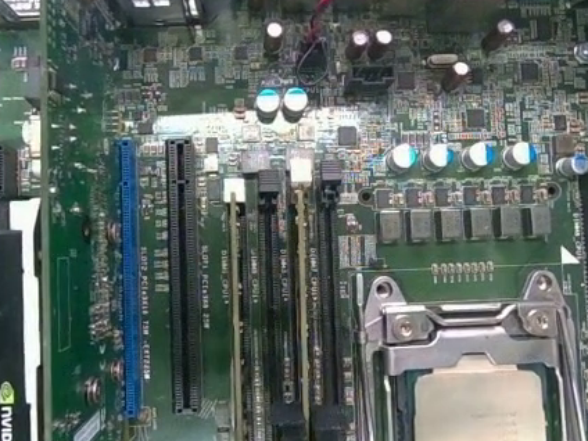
Q1. Find the depth of the point at column 362, row 434. (Unit: centimetres)
A1. 18.5

Q2. Work out how far the point at column 576, row 121 is from the point at column 419, row 315. (Unit: centimetres)
A2. 8.9

Q3. Is it more than 30 centimetres from the camera to the point at column 569, row 397? (yes/no)
A3. no

Q4. What is the distance between the camera and the point at column 576, row 121? (Unit: centimetres)
A4. 19.7

